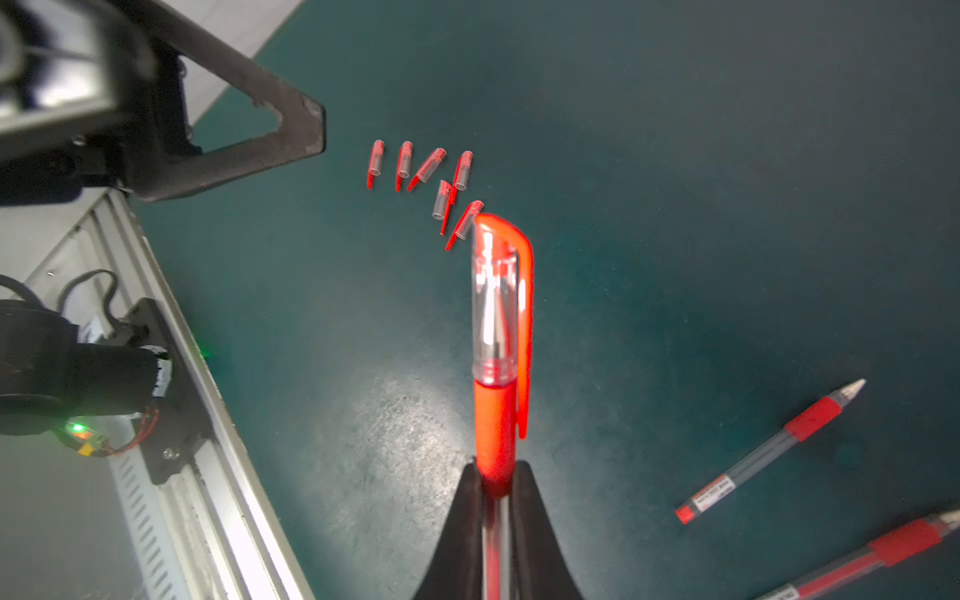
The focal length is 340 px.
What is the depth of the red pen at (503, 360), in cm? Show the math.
Real span ~ 6.3 cm
Edges: (503, 219), (503, 496)
Span in the image = 496 - 219 = 277 px
Distance from the camera = focal length * real span / span in the image = 340 * 6.3 / 277 = 7.7 cm
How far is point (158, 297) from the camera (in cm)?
39.3
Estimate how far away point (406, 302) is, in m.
0.311
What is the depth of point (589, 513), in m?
0.227
